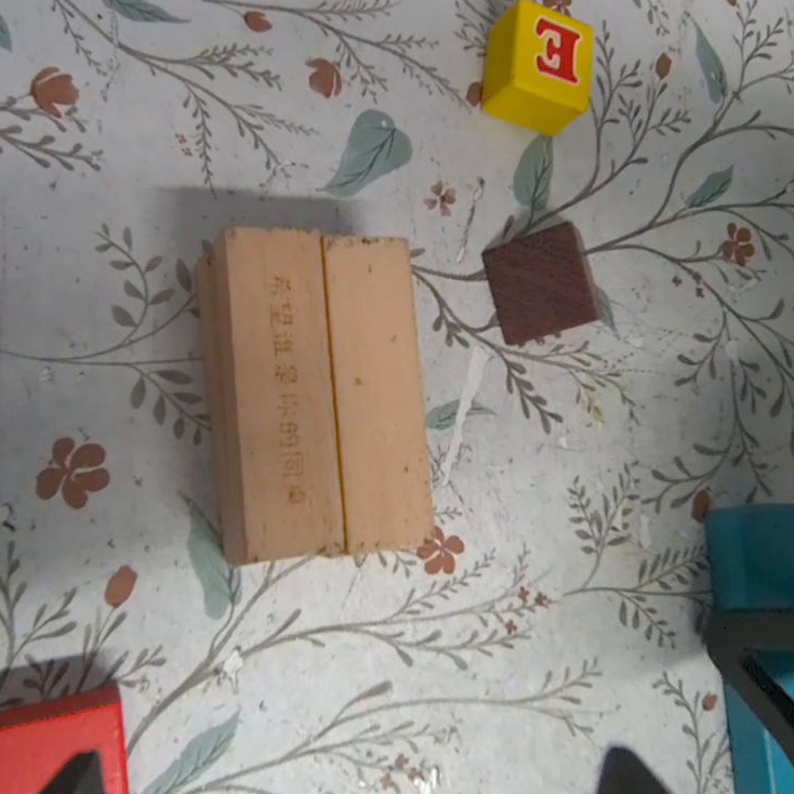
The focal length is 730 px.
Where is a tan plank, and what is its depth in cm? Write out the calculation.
Position in the image: (373, 329)
Edges: (336, 396), (422, 389)
Size in pixels = √((422 − 336)² + (396 − 389)²) = 86 px
Physical size ≈ 2.3 cm
Depth = focal length × physical size / size in pixels = 730 × 2.3 / 86 = 19.5 cm
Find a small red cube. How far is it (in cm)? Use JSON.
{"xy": [41, 735], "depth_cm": 16.1}
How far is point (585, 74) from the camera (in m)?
0.23
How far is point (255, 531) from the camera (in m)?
0.17
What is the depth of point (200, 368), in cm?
19.8
